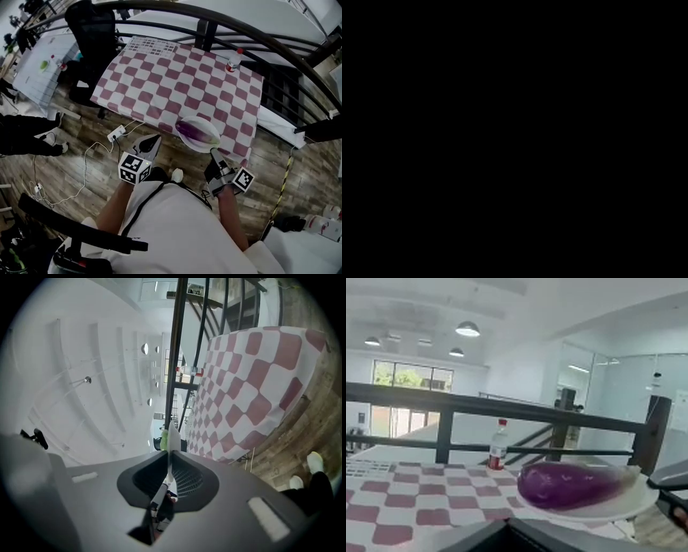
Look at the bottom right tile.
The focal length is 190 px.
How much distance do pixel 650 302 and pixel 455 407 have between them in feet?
7.041

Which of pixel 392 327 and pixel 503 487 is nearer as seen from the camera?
pixel 503 487

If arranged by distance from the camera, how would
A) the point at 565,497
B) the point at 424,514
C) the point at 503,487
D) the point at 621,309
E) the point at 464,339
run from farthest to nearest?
the point at 464,339, the point at 621,309, the point at 503,487, the point at 424,514, the point at 565,497

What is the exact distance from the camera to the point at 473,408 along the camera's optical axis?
0.854 m

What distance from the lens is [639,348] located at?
12.202 feet

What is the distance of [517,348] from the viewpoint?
4.973 meters

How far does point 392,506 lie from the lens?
0.413 m

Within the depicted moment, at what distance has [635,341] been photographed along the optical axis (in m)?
3.769

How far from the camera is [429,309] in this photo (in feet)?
16.073

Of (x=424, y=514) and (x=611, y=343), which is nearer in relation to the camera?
(x=424, y=514)

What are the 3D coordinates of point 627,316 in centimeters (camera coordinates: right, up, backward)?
(136.2, 121.0, -210.3)

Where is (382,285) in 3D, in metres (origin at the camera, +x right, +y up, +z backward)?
(-3.251, 3.315, -3.669)

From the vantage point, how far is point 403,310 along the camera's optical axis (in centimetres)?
474.4

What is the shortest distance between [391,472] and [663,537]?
97.12 inches

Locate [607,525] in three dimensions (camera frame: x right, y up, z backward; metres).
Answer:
(0.283, -0.334, -0.513)

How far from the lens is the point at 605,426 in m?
1.220

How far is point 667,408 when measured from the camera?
1.518 meters

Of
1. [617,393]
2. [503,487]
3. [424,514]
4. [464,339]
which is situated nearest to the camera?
[424,514]

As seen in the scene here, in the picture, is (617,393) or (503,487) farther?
(617,393)

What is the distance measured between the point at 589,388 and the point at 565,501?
4795 mm

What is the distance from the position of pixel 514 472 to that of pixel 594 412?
4.311 meters

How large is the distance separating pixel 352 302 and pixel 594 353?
21.949 ft

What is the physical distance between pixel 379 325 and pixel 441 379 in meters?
2.785
